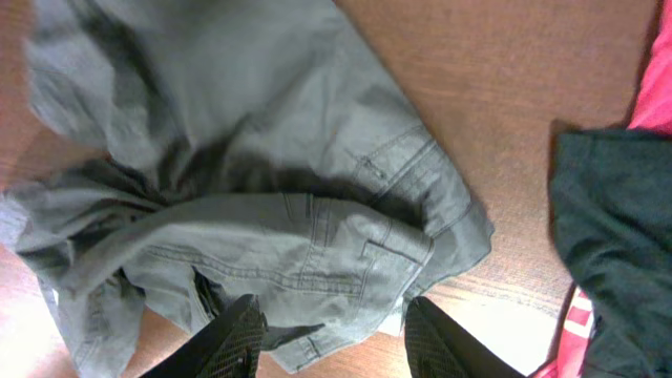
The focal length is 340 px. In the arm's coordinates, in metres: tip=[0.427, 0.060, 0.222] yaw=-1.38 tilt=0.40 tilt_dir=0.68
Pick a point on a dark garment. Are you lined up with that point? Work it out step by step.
Dark garment: pixel (612, 180)
Going straight down, the gripper lands at: (374, 222)
Gap right in the picture ≈ 0.183 m
Gap up in the picture ≈ 0.028 m
Picture right, in the arm's axes = (cos(yaw), sin(yaw)) = (cos(-1.38), sin(-1.38)) = (0.190, -0.982)
Picture up, in the arm's axes = (-sin(yaw), cos(yaw)) = (0.982, 0.190)
Move = gap right · picture right + gap up · picture up = 0.183 · (0.190, -0.982) + 0.028 · (0.982, 0.190) = (0.062, -0.174) m
Target = tip + move = (0.427, 0.060) + (0.062, -0.174) = (0.489, -0.114) m
Distance to move = √(0.062² + (-0.174)²) = 0.185 m
Lined up (within 0.02 m)? 0.185 ≥ 0.02, so no
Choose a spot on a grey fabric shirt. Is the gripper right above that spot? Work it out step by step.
Grey fabric shirt: pixel (238, 101)
Going straight down, the gripper lands at: (374, 222)
Gap right in the picture ≈ -0.131 m
Gap up in the picture ≈ 0.098 m
Picture right, in the arm's axes = (cos(yaw), sin(yaw)) = (cos(-1.38), sin(-1.38)) = (0.190, -0.982)
Picture up, in the arm's axes = (-sin(yaw), cos(yaw)) = (0.982, 0.190)
Move = gap right · picture right + gap up · picture up = -0.131 · (0.190, -0.982) + 0.098 · (0.982, 0.190) = (0.071, 0.147) m
Target = tip + move = (0.427, 0.060) + (0.071, 0.147) = (0.498, 0.207) m
Distance to move = √(0.071² + 0.147²) = 0.163 m
Lined up (within 0.02 m)? 0.163 ≥ 0.02, so no
